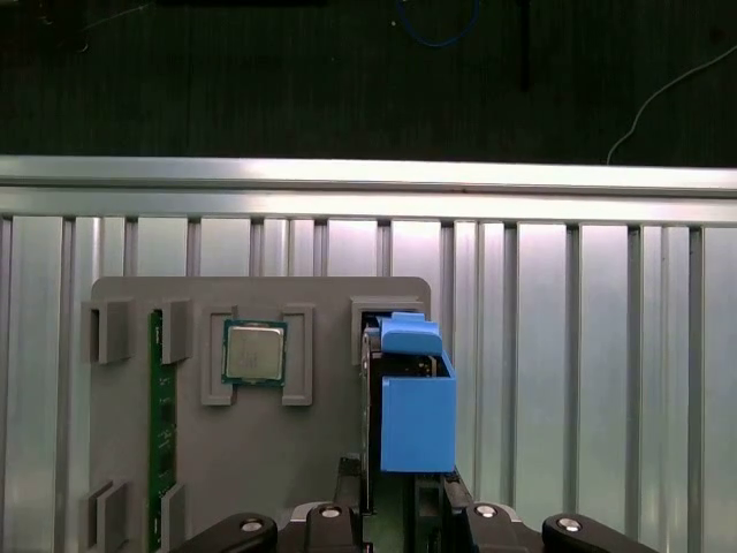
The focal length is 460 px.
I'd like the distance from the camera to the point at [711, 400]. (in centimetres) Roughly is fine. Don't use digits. Twenty-eight centimetres.
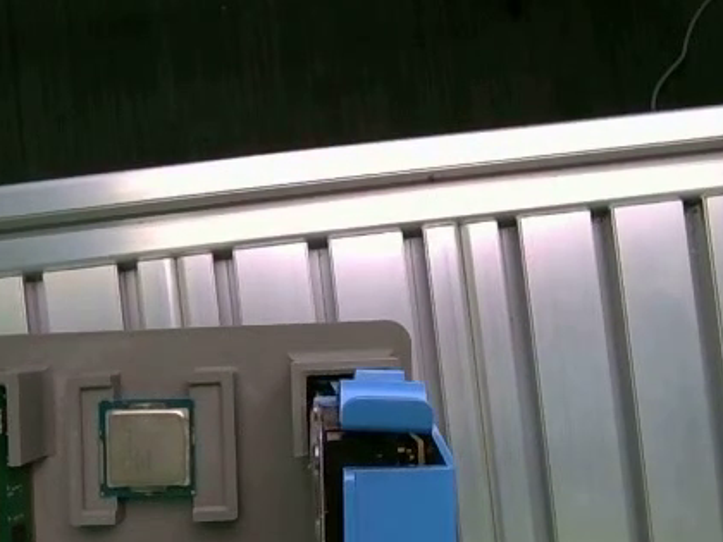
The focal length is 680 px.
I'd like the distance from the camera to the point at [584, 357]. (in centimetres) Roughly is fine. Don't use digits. Twenty-eight centimetres.
